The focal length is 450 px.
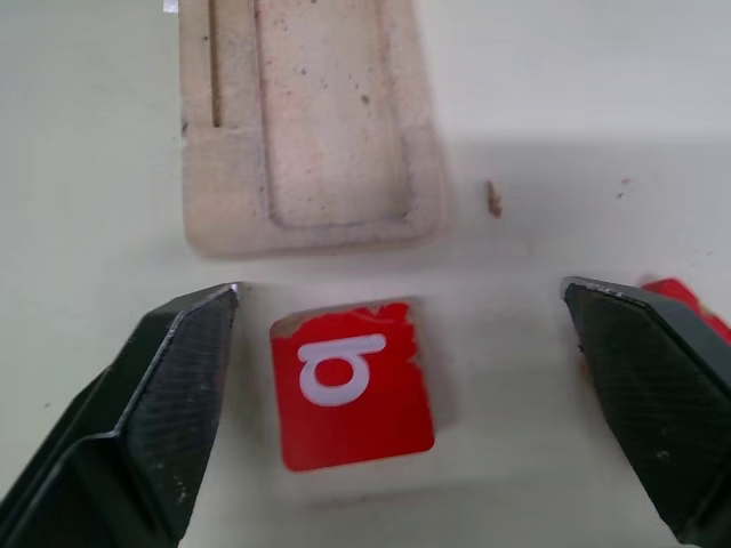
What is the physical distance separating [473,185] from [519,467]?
65mm

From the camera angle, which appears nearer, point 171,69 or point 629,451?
point 629,451

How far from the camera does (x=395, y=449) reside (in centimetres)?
8.9

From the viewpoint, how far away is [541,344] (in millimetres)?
103

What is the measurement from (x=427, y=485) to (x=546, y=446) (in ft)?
0.089

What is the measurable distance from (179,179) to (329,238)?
0.127 ft

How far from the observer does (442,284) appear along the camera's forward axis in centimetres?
10.5

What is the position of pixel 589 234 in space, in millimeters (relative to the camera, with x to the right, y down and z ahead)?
(57, -10, 111)

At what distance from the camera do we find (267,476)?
0.297 feet

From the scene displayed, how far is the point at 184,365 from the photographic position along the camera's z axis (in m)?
0.071

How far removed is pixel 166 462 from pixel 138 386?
1.2 cm

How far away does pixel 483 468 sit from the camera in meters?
0.094

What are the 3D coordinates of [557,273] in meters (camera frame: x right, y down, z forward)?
(0.048, 0.000, 0.108)

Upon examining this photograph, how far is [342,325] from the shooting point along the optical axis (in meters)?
0.096

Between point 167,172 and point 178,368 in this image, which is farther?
point 167,172

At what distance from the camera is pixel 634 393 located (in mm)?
75

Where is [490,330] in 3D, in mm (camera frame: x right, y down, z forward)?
(30, 13, 103)

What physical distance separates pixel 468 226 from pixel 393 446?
53 mm

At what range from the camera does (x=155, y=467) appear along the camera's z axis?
61mm
